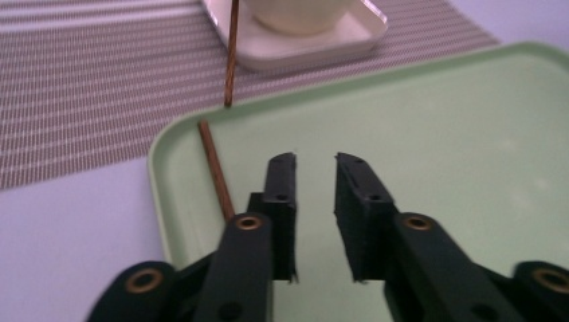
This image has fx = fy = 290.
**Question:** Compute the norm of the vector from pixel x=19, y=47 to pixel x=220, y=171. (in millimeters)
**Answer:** 193

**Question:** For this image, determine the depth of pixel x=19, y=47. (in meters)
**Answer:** 0.219

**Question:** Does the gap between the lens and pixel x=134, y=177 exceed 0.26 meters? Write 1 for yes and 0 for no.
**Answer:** 0

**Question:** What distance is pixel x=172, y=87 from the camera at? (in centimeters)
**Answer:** 21.1

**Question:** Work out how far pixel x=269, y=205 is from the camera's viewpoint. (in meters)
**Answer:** 0.076

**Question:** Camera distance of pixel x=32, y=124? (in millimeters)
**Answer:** 180

